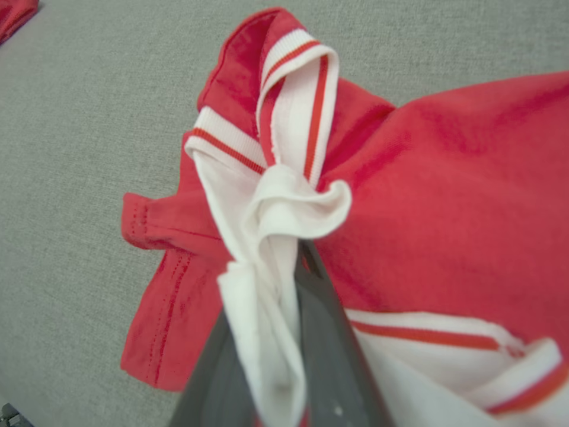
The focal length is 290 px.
(1) Say the depth of pixel (x=90, y=187). Tell me briefly.
Solution: About 201 mm.
(2) Please tell me the depth of pixel (x=418, y=130) as seen from the camera. Tell me briefly.
Solution: Around 124 mm.
(3) distance from camera to pixel (x=78, y=45)? Tell me briefly.
Solution: Somewhere near 272 mm.
(4) Now determine: pixel (x=193, y=48) or pixel (x=54, y=347), which is farther from the camera? Answer in a sentence.
Solution: Pixel (x=193, y=48) is further.
